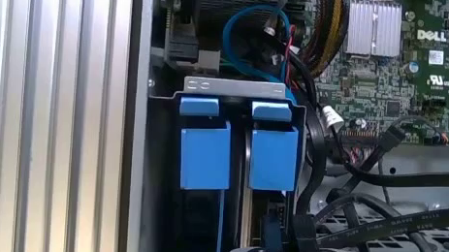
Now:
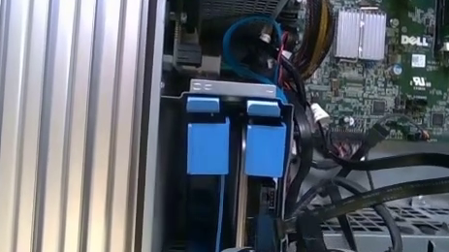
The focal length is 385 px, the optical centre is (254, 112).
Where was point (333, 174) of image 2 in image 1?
[342, 182]
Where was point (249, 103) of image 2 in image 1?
[255, 104]
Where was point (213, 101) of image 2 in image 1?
[212, 102]
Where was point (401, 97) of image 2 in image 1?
[418, 97]
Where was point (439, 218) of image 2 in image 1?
out of view
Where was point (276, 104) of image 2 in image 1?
[287, 105]
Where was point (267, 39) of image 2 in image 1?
[271, 32]
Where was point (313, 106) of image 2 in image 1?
[326, 108]
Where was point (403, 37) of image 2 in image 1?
[420, 31]
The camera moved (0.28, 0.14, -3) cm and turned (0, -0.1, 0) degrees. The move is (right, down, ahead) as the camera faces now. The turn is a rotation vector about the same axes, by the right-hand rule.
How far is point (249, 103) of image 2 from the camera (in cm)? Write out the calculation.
Match in image 1: (255, 104)
Lens distortion: small
Corrected for the turn = (255, 104) rotated by (0, 0.1, 0) degrees = (256, 104)
Parallax in x = 256 - 249 = 7 px, too small to triangulate
Depth by eye: about 19.5 cm
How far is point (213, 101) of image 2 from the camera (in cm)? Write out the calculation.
Match in image 1: (212, 102)
Lens distortion: small
Corrected for the turn = (212, 102) rotated by (0, 0.1, 0) degrees = (213, 102)
Parallax in y = 102 - 101 = 1 px, too small to triangulate
Depth by eye: about 19.2 cm
